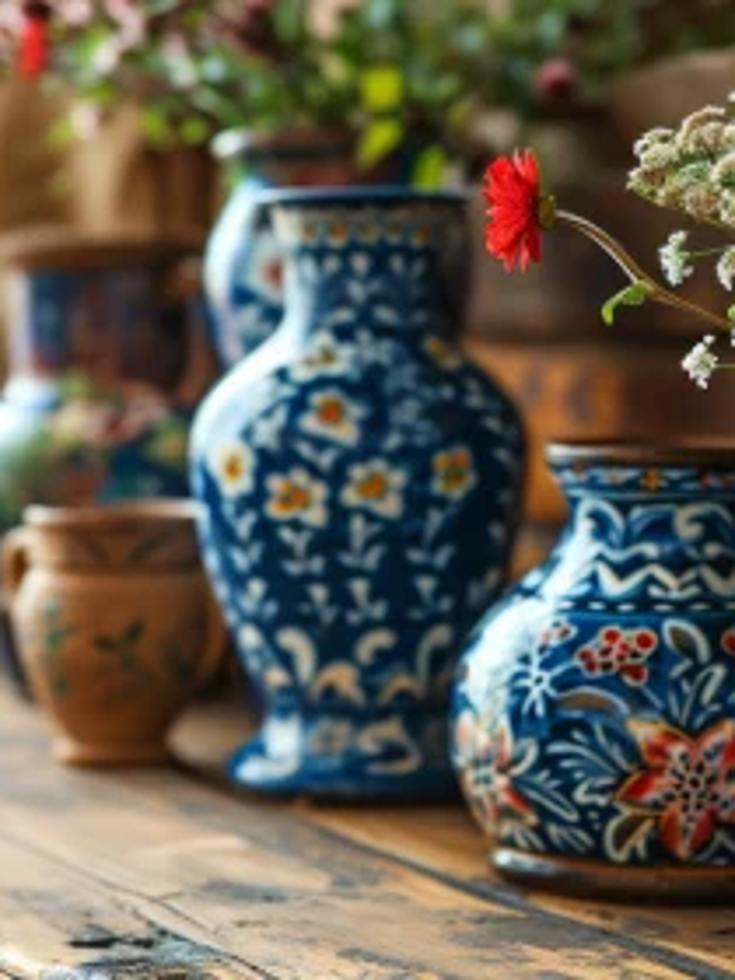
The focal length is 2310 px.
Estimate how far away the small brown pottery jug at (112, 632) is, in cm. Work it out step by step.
Edges: (112, 505), (112, 766)
Physical size ≈ 20.1 cm
Size in pixels = 766 − 505 = 261 px
Distance = focal length × physical size / size in pixels = 2310 × 20.1 / 261 = 177.9 cm
